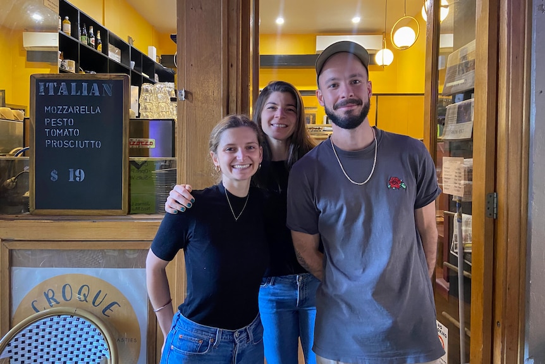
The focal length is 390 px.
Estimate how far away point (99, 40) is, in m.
3.73
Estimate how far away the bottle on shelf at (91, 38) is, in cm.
360.0
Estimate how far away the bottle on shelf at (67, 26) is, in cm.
318.4
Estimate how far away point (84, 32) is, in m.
3.46
